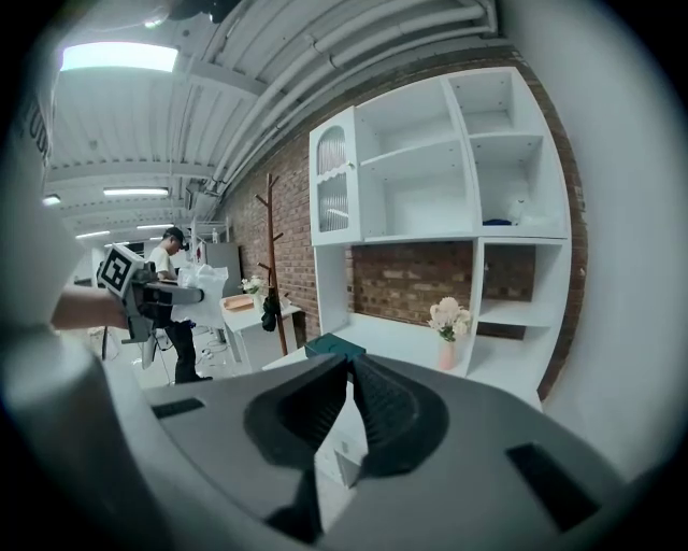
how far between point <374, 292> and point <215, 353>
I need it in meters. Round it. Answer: 2.38 meters
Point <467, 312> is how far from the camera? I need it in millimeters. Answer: 448 millimeters
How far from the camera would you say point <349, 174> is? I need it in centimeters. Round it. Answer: 61 centimeters
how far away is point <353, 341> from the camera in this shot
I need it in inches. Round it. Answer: 32 inches
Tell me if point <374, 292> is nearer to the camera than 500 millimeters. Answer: Nope
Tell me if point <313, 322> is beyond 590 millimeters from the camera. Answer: Yep
